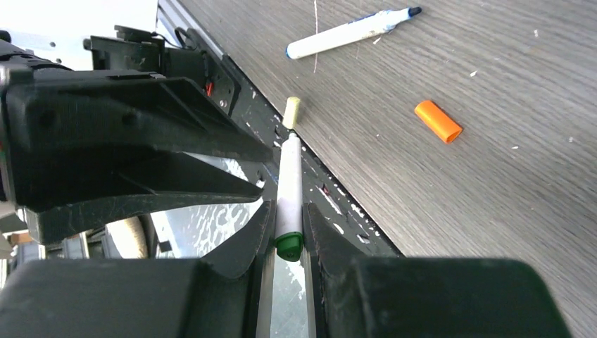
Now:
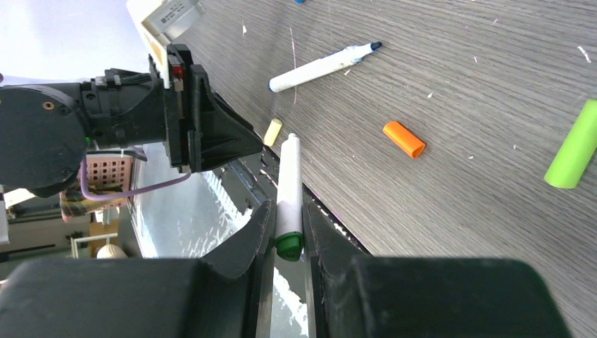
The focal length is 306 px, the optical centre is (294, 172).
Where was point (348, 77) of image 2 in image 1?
[378, 47]
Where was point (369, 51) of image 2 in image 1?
[406, 18]
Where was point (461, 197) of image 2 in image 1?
[498, 190]
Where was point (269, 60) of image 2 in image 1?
[287, 22]
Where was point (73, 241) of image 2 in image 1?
hidden
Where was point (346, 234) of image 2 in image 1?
[364, 217]
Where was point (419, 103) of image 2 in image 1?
[459, 81]
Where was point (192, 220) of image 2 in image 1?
hidden
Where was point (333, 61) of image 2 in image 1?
[362, 27]
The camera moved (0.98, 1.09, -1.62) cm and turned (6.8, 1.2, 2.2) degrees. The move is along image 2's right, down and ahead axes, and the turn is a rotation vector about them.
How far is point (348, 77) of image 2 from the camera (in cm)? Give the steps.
Match in image 1: (378, 47)
Lens distortion: small
Corrected for the turn = (378, 47) rotated by (-6.8, -1.2, -2.2) degrees = (364, 85)
Parallax in x = 364 - 348 = 16 px
Pixels from centre = 364 - 294 = 70 px
Depth = (focal length · move right - pixels from centre · move ahead) / parallax = (306 · 0.98 - 70 · (-1.62)) / 16 = (299.88 - (-113.4)) / 16 = 413.28 / 16 = 25.8 cm
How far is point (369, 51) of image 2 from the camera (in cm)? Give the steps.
Match in image 1: (406, 18)
Lens distortion: small
Corrected for the turn = (406, 18) rotated by (-6.8, -1.2, -2.2) degrees = (388, 58)
Parallax in x = 388 - 369 = 19 px
Pixels from centre = 388 - 294 = 94 px
Depth = (focal length · move right - pixels from centre · move ahead) / parallax = (306 · 0.98 - 94 · (-1.62)) / 19 = (299.88 - (-152.28)) / 19 = 452.16 / 19 = 23.8 cm
